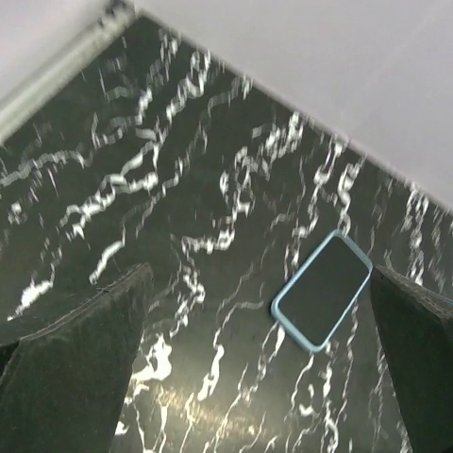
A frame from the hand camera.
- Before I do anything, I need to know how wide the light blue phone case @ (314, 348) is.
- Around 81 mm.
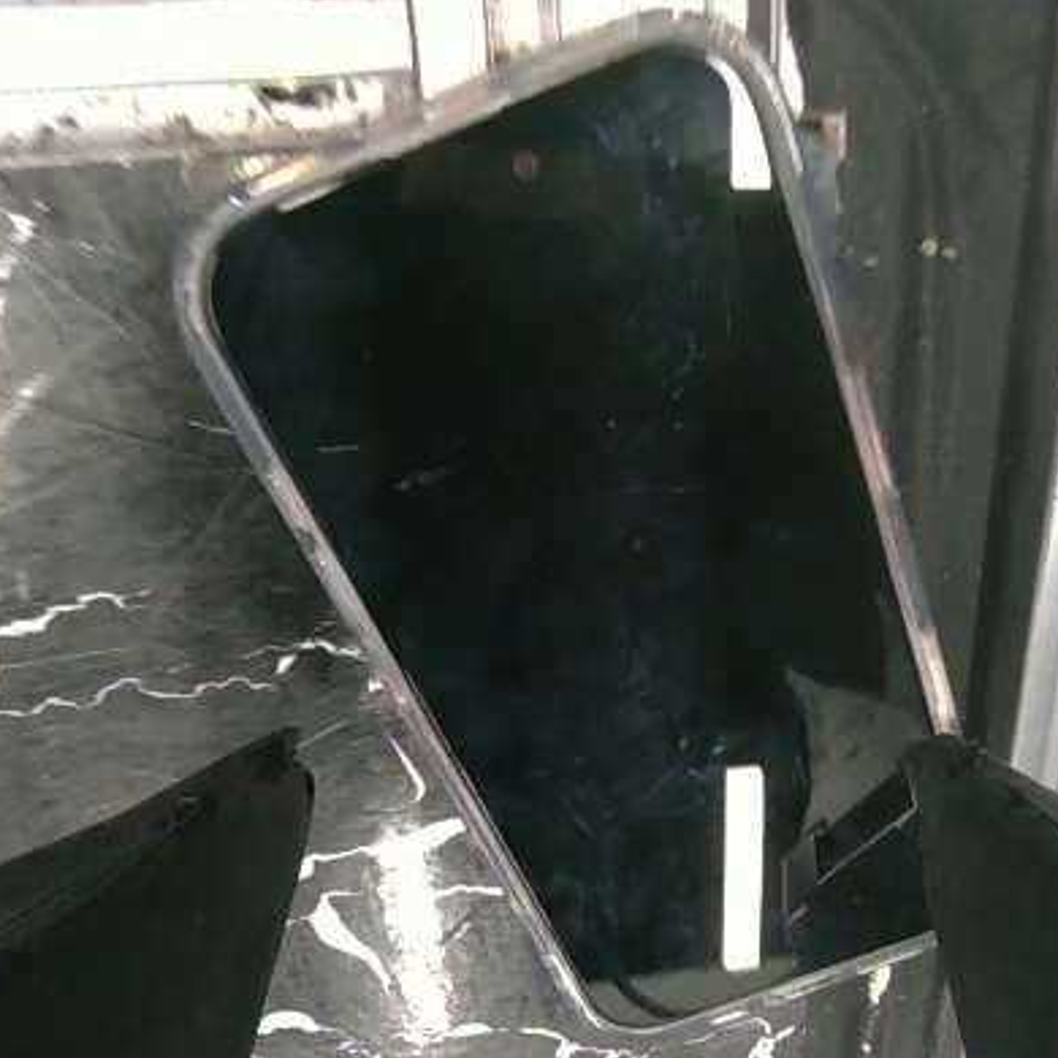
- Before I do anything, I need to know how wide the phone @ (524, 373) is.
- Around 74 mm.
